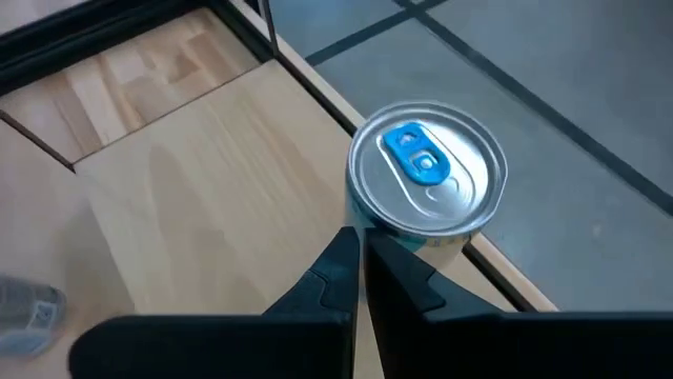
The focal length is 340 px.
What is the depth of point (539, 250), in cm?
113.8
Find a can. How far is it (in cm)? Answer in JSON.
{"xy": [426, 166], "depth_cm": 10.7}
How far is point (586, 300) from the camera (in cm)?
105.4
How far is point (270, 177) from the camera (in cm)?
26.6
